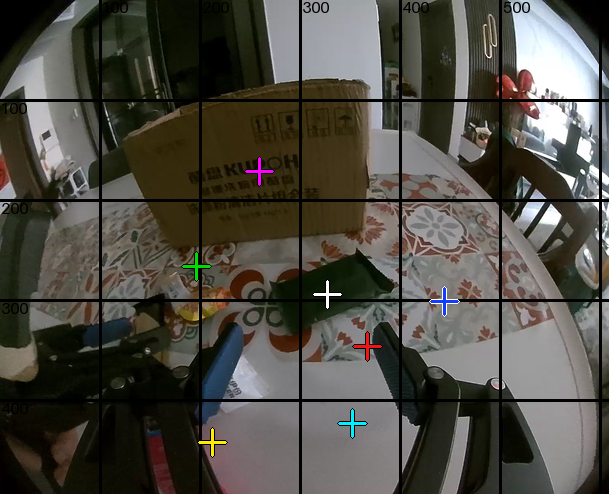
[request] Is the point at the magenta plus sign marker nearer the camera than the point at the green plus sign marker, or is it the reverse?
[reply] The point at the magenta plus sign marker.
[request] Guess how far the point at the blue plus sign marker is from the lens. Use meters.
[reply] 0.173 metres.
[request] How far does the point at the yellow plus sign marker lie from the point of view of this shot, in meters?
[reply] 0.112 metres.
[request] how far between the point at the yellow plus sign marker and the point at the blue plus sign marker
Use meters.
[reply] 0.209 metres.
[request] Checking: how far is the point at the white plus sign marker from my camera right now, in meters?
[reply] 0.180 metres.
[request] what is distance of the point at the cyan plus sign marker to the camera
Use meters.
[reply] 0.120 metres.
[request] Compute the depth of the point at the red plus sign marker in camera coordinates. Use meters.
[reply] 0.157 metres.
